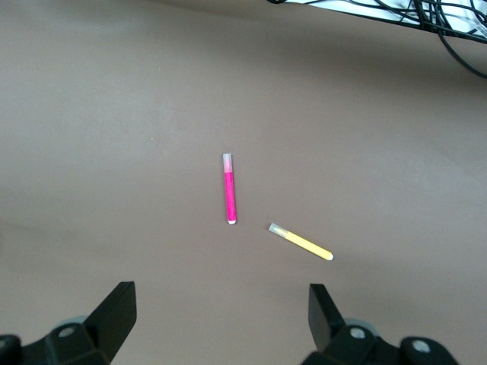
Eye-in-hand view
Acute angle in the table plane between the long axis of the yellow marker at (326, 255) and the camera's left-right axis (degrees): 27
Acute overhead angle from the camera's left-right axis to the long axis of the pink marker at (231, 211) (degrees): 85
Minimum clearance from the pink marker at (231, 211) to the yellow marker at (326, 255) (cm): 6.3
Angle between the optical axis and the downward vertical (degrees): 2
